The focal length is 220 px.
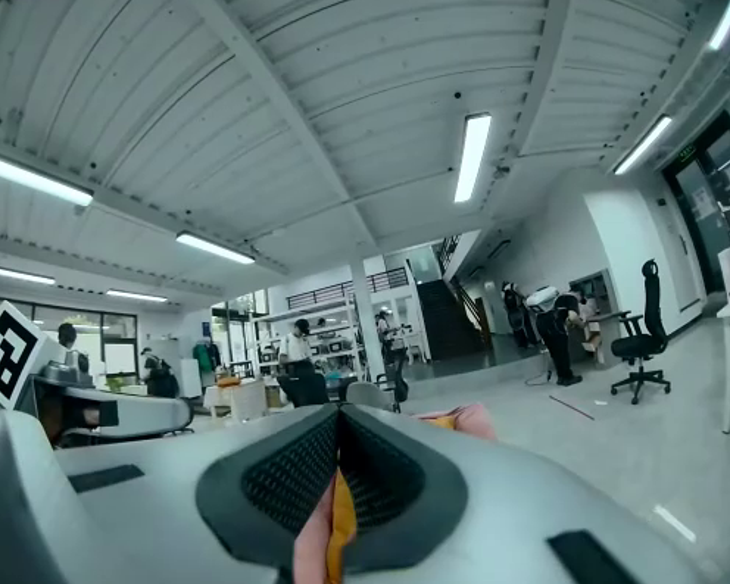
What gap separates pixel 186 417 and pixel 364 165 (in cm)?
248.0

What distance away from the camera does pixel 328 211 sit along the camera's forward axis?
9.094 ft

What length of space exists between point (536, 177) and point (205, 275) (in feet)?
19.085

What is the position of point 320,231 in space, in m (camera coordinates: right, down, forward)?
(-0.681, -0.933, 3.299)

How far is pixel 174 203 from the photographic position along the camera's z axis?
178.8 centimetres

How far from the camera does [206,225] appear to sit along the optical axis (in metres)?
2.346

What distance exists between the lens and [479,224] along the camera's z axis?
3.633 metres

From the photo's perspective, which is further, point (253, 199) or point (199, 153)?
point (253, 199)

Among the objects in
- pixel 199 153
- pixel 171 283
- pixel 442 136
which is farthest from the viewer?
pixel 171 283

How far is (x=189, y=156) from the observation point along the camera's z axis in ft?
4.548

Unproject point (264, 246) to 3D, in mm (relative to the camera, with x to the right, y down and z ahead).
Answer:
(-1611, -742, 3306)

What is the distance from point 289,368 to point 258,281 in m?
3.002

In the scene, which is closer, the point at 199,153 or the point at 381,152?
the point at 199,153

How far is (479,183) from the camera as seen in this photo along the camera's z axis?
2.781 m

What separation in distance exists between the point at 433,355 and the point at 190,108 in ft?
20.318

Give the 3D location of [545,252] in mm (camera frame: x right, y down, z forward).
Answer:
(3347, -728, 3540)

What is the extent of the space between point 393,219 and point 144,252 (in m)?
3.851

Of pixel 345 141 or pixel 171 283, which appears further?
pixel 171 283

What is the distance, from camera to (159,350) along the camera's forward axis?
377.0 centimetres

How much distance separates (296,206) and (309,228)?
0.585 metres

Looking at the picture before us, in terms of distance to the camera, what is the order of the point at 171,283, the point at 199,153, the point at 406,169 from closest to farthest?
the point at 199,153 < the point at 406,169 < the point at 171,283

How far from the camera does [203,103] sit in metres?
1.040

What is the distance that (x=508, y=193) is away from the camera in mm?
2952
